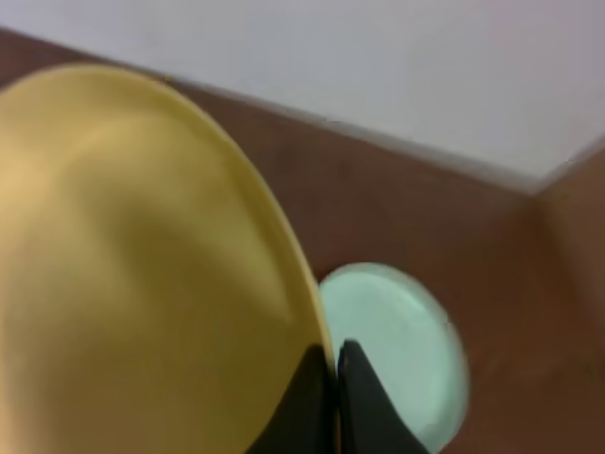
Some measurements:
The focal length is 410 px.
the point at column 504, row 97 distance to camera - 574 mm.
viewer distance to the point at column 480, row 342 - 483 mm.
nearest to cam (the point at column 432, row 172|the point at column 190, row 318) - The point at column 190, row 318.
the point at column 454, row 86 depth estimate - 543 mm.
